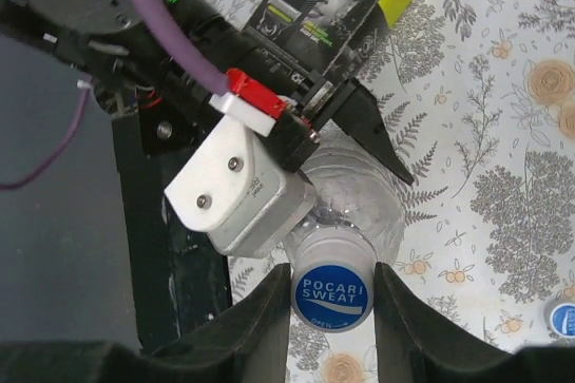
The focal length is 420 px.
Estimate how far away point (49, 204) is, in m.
0.512
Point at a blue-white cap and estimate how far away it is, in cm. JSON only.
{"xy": [331, 289], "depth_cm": 13.3}
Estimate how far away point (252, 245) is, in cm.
16.3
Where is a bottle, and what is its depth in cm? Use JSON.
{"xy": [345, 242], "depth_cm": 14.0}
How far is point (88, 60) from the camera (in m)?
0.198
